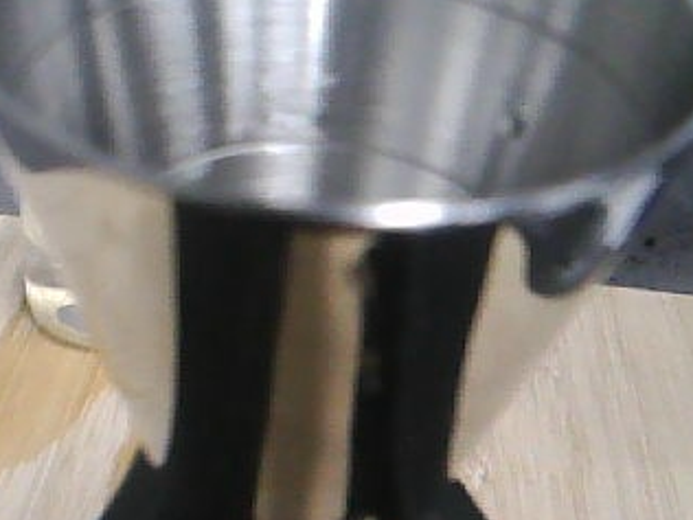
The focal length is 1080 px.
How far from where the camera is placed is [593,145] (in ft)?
0.32

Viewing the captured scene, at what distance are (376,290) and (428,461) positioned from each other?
22 mm

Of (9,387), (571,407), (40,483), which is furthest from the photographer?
(571,407)

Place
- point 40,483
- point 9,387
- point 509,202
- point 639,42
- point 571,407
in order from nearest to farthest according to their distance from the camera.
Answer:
point 509,202 < point 639,42 < point 40,483 < point 9,387 < point 571,407

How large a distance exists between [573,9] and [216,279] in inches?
1.93

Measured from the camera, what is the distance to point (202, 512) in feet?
0.29

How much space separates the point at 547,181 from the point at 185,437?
46 mm

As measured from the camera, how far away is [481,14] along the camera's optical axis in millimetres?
104

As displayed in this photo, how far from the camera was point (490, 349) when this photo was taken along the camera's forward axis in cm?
7.3

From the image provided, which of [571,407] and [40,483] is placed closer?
[40,483]

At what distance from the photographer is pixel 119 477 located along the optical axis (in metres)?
0.24

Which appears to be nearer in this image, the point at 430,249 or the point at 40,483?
the point at 430,249

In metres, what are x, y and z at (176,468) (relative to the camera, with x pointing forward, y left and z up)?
(0.085, 0.013, -0.016)

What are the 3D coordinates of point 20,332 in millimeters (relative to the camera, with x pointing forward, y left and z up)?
(282, 86, -19)

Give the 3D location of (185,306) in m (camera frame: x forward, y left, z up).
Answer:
(0.069, 0.010, -0.003)

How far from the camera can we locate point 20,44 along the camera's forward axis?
8.5 centimetres

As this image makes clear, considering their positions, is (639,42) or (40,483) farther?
(40,483)

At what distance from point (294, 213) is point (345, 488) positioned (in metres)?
0.03

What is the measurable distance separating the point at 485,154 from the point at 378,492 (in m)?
0.04

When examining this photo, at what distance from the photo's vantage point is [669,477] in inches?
10.54

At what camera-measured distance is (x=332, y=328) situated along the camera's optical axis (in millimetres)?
67

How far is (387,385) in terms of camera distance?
0.07 metres
